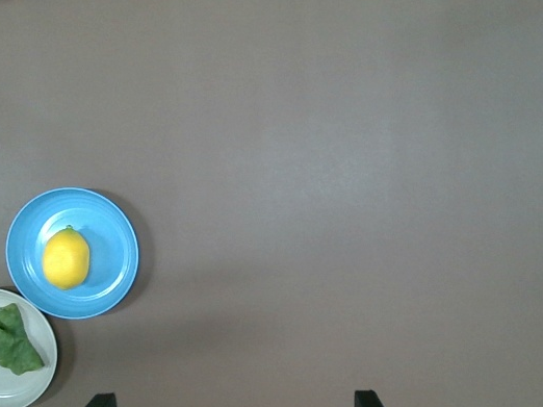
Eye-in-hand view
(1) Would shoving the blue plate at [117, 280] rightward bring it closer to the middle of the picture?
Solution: yes
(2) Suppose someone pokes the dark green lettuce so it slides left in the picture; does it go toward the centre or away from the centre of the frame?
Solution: away from the centre
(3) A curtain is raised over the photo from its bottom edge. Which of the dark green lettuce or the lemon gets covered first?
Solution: the dark green lettuce
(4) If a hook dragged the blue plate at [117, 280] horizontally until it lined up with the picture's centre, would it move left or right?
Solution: right
